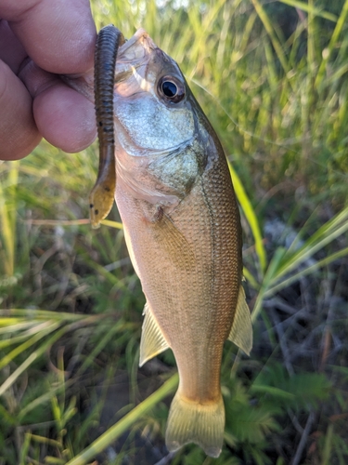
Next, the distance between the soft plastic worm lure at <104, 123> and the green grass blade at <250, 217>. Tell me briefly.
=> approx 11.7 centimetres
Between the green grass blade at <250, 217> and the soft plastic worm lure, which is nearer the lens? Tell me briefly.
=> Closer: the soft plastic worm lure
